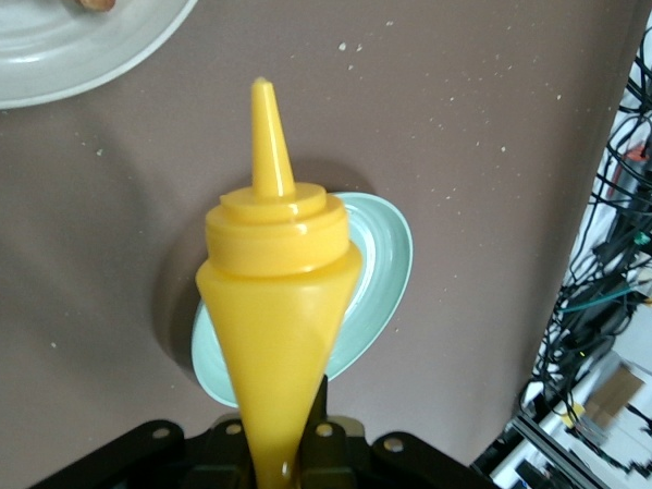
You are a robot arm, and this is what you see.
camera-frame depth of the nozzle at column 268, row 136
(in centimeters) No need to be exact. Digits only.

11

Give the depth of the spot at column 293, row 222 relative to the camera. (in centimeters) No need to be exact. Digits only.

11

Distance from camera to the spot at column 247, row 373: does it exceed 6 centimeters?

Yes

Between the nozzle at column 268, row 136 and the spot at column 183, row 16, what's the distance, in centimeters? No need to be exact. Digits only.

11

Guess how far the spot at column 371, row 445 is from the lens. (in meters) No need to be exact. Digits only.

0.11

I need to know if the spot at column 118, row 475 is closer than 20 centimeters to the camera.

Yes

